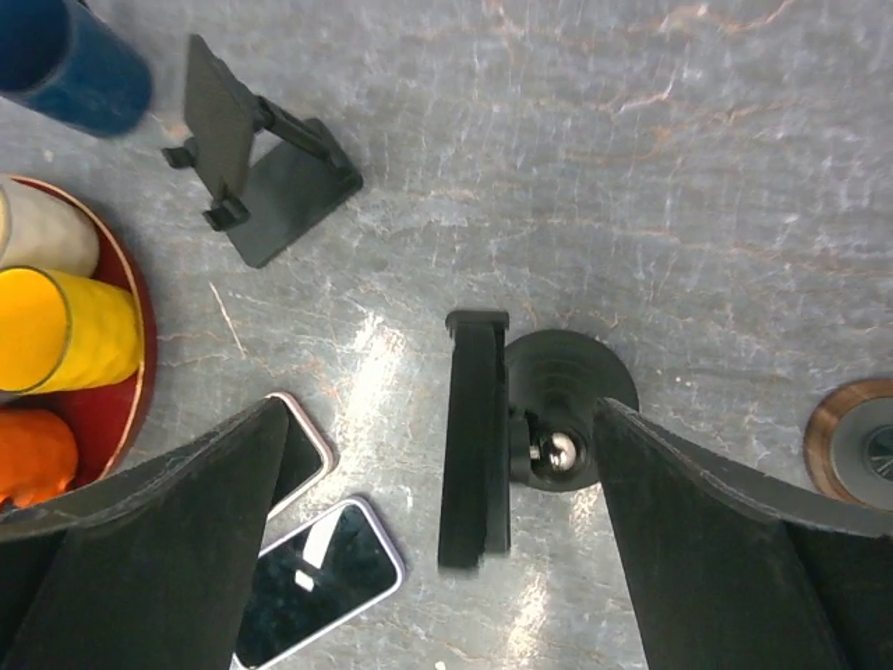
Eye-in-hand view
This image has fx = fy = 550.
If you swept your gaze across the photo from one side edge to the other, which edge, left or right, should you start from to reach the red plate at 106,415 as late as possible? Right
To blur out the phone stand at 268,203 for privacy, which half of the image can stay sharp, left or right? Right
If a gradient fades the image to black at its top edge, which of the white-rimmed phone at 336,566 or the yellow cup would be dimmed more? The yellow cup
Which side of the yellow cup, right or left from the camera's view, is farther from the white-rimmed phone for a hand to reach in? Left
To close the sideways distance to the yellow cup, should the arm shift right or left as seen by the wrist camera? Left
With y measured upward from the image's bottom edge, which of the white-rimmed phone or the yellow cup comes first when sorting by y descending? The yellow cup
